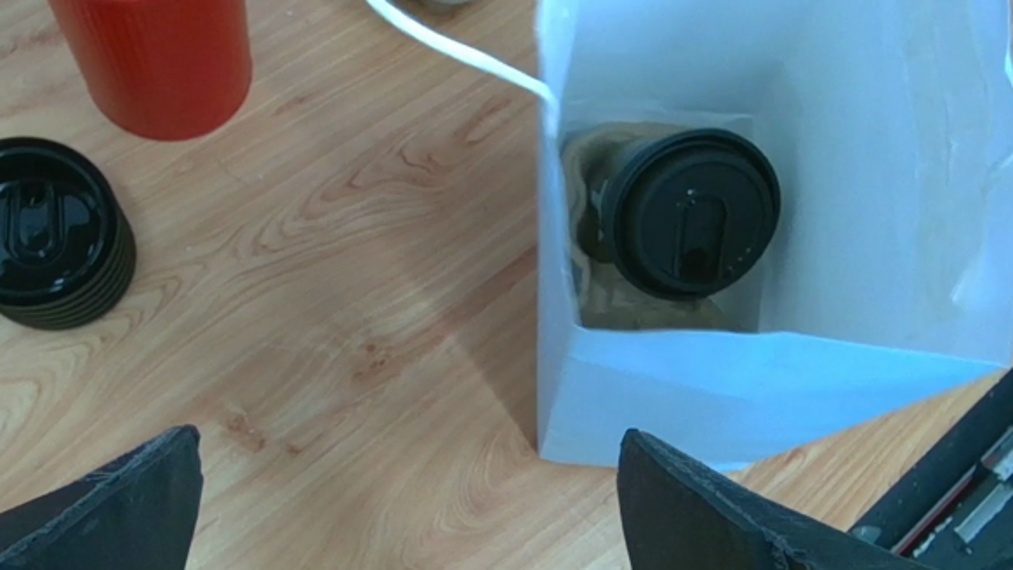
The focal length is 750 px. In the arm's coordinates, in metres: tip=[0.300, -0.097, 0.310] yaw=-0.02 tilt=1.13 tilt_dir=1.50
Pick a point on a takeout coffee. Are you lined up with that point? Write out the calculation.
Takeout coffee: pixel (678, 211)
Going straight down, the gripper lands at: (349, 517)
Offset right in the image: about 0.159 m
Offset up in the image: about 0.152 m
Image right, in the arm's axes = (cos(yaw), sin(yaw)) = (cos(-0.02), sin(-0.02)) = (1.000, -0.020)
Image up, in the arm's axes = (-sin(yaw), cos(yaw)) = (0.020, 1.000)
Move = offset right * image right + offset up * image up = 0.159 * (1.000, -0.020) + 0.152 * (0.020, 1.000) = (0.162, 0.149) m
Goal = tip + move = (0.300, -0.097) + (0.162, 0.149) = (0.462, 0.052) m
Distance to move = sqrt(0.162^2 + 0.149^2) = 0.220 m
Lined up (within 0.02 m)? 0.220 >= 0.02, so no
